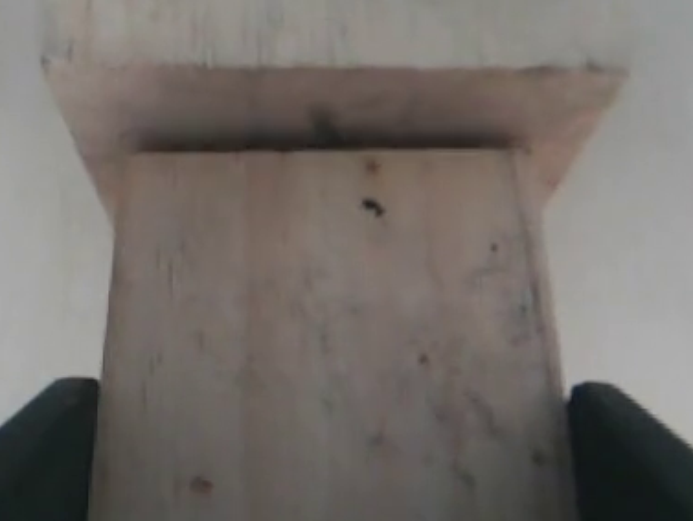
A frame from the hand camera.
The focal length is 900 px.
Give me the range from the camera to the point at <359, 264>. (Unit: cm) Answer in JSON.
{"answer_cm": 11.0}

Tell me the distance from the camera to the point at <70, 310>. (Unit: cm) Answer in JSON.
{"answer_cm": 17.6}

Say the depth of the point at <638, 326>. (Unit: cm) Answer in JSON.
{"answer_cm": 18.4}

How far does the camera sit from the point at <692, 359>, in cm? Answer in JSON.
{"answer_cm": 18.3}

